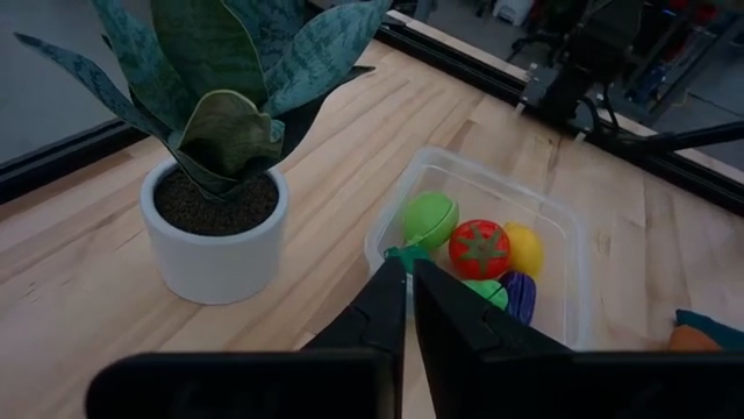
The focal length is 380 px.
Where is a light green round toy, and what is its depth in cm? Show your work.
Location: (433, 210)
Edges: (402, 221), (457, 221)
Apparent size = 457 - 402 = 55 px
Real size ≈ 5.3 cm
Distance from the camera = focal length * real size / apparent size = 380 * 5.3 / 55 = 36.6 cm
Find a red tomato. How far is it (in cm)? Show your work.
Location: (479, 240)
Edges: (449, 250), (509, 250)
Apparent size = 509 - 449 = 60 px
Real size ≈ 5.2 cm
Distance from the camera = focal length * real size / apparent size = 380 * 5.2 / 60 = 32.9 cm
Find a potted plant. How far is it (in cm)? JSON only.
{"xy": [234, 70], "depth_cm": 17.9}
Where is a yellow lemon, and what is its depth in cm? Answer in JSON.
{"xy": [528, 251], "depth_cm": 34.7}
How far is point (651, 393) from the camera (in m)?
0.036
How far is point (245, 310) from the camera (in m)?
0.287
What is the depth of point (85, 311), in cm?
25.8
